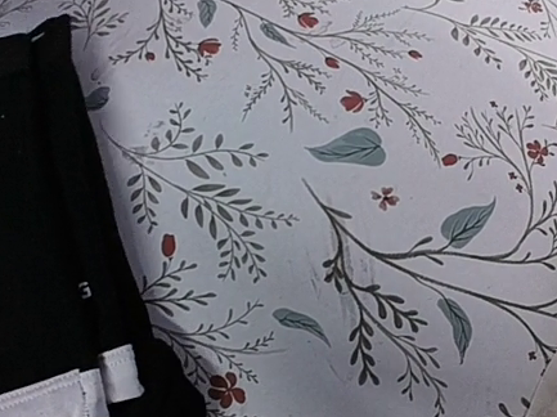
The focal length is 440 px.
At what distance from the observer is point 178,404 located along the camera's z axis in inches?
5.90

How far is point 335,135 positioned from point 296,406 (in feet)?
0.378

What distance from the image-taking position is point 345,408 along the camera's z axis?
15.4 cm

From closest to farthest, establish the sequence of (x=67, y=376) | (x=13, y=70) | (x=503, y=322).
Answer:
(x=67, y=376)
(x=503, y=322)
(x=13, y=70)

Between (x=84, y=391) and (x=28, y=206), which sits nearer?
(x=84, y=391)

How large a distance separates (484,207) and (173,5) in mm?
192

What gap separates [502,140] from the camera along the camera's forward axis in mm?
193

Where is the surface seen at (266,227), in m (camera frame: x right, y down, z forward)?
(-0.005, 0.008, 0.179)

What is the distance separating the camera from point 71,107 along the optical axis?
186 mm

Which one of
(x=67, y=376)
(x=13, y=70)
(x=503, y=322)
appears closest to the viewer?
(x=67, y=376)

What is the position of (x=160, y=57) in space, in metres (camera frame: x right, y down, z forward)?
(-0.061, -0.076, 0.208)

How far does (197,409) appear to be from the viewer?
0.500 ft

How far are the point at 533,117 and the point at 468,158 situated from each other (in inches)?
2.01

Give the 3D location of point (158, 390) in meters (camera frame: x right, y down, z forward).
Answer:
(-0.045, 0.067, 0.149)

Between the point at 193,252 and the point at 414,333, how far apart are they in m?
0.095

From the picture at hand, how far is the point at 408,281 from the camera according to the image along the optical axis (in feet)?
0.560

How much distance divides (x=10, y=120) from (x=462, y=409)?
236 mm

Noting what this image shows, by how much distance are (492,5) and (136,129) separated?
0.701 ft

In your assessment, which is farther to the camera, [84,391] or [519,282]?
[519,282]

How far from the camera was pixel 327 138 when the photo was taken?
0.630ft

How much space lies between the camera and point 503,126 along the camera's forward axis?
0.196 metres

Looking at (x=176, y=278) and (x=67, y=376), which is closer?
(x=67, y=376)

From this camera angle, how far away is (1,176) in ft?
0.549
